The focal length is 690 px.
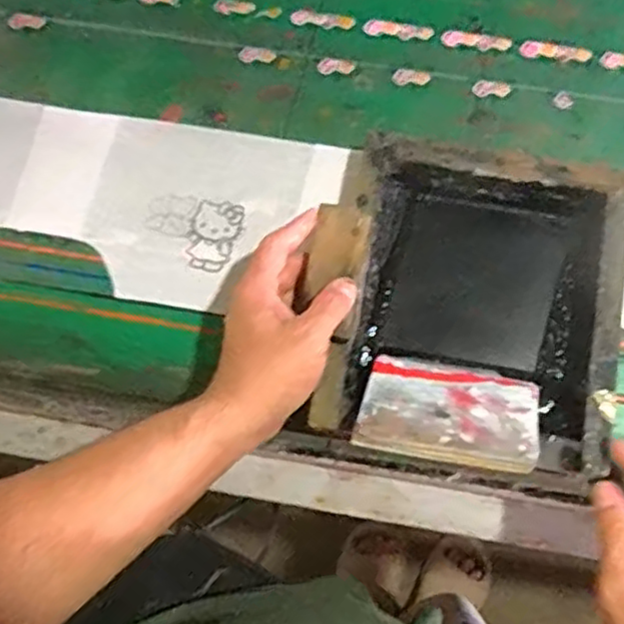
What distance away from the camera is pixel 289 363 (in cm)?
46.9

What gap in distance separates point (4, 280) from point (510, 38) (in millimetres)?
511

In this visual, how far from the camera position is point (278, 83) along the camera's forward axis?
2.176 ft

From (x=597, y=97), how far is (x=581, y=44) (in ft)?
0.19

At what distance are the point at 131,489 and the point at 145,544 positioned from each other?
0.05 meters

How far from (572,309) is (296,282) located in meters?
0.23

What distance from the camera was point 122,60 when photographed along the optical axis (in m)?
0.69

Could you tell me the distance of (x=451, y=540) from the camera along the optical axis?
1.36 metres

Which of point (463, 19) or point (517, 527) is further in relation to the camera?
point (463, 19)

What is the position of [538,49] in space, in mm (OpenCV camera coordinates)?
(218, -253, 632)

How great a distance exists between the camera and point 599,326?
50.5 cm

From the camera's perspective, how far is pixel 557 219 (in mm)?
564

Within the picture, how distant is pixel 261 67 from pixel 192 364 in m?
0.29

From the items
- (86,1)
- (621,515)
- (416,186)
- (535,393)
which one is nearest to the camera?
(621,515)

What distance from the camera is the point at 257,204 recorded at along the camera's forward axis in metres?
0.63

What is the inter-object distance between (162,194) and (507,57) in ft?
1.14

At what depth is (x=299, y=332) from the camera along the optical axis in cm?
47.4

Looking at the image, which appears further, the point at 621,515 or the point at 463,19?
the point at 463,19

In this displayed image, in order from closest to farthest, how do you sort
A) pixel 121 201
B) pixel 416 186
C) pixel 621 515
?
pixel 621 515 < pixel 416 186 < pixel 121 201

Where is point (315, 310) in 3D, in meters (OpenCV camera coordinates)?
(0.005, -0.002, 0.491)

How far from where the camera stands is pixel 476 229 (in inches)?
23.49

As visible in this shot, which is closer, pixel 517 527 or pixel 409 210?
pixel 517 527

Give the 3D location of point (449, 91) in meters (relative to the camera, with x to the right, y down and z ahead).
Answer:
(0.132, -0.209, 0.636)
